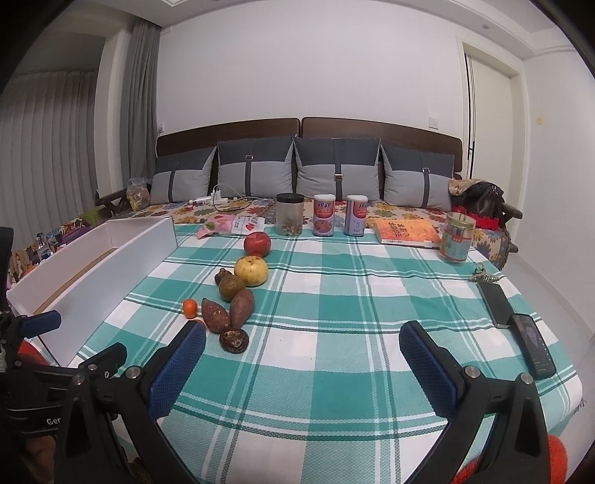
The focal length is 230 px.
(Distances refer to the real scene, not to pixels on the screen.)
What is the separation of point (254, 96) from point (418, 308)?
1.79 m

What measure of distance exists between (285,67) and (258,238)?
161.8 centimetres

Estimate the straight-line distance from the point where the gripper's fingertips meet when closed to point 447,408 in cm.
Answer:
9.2

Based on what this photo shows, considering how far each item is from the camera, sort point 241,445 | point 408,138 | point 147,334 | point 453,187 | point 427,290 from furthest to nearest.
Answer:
point 408,138
point 453,187
point 427,290
point 147,334
point 241,445

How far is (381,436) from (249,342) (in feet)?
0.73

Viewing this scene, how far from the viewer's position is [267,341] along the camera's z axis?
32.1 centimetres

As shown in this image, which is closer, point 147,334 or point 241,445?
point 241,445

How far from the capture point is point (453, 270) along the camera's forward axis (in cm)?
49.6

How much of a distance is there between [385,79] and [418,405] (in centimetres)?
195.3

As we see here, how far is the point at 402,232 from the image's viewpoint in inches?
25.98

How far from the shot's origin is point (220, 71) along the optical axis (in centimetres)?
135.3

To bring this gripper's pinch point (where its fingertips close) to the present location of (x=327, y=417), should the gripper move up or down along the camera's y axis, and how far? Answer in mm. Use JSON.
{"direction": "down", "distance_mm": 146}

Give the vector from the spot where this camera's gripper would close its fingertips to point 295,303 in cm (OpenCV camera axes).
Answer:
(-1.1, 4.9, 27.4)

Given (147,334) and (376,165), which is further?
(376,165)

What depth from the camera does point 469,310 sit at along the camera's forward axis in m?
0.36

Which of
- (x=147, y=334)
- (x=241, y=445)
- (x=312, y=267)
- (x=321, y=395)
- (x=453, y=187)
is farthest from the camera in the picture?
(x=453, y=187)

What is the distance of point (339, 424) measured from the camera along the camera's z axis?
0.20 metres

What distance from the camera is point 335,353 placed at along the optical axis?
302 millimetres

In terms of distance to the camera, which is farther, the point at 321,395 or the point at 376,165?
the point at 376,165

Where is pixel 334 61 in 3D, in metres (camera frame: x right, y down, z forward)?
(0.258, -1.498, 1.273)

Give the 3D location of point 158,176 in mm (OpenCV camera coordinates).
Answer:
(-1108, -623, 1461)

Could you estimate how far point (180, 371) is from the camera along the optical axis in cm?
7.7

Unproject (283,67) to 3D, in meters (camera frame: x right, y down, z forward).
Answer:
(-0.134, -1.460, 1.327)

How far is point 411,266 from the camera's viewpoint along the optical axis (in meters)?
0.52

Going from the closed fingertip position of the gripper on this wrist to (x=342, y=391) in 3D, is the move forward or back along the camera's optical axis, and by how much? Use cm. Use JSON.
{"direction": "forward", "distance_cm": 11.4}

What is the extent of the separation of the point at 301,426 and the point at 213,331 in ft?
0.66

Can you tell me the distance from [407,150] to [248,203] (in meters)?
1.14
